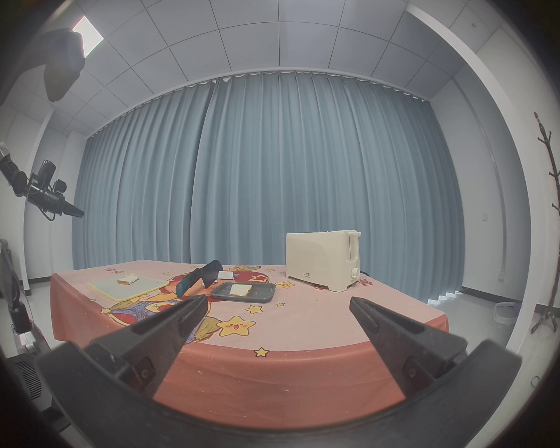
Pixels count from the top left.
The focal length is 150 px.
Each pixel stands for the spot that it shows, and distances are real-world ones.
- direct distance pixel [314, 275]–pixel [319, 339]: 235 millimetres
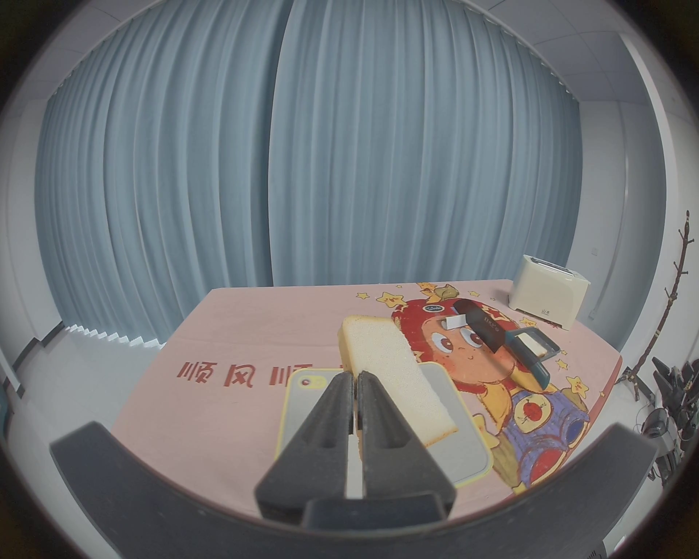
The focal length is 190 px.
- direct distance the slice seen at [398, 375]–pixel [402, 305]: 420 millimetres
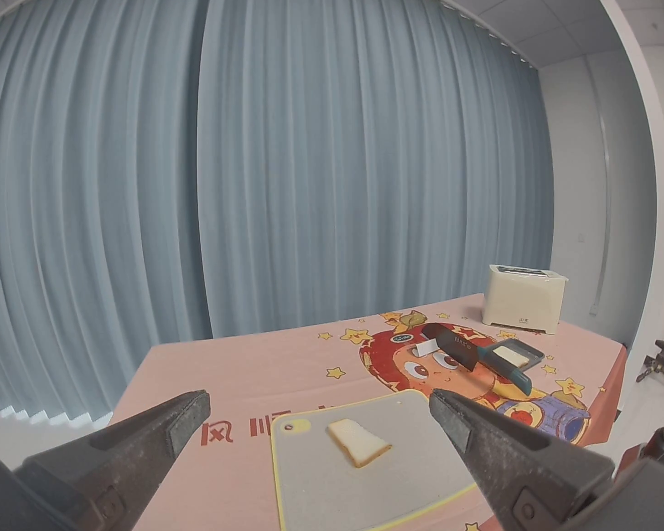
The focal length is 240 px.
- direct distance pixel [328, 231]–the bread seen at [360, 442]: 977 millimetres
